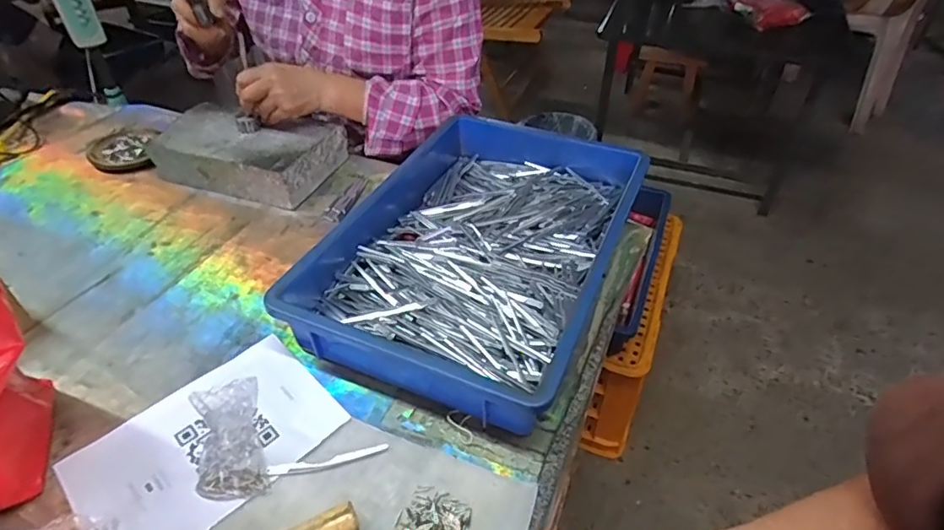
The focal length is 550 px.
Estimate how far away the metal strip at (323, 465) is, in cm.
48.6
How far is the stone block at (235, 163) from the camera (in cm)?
82.1
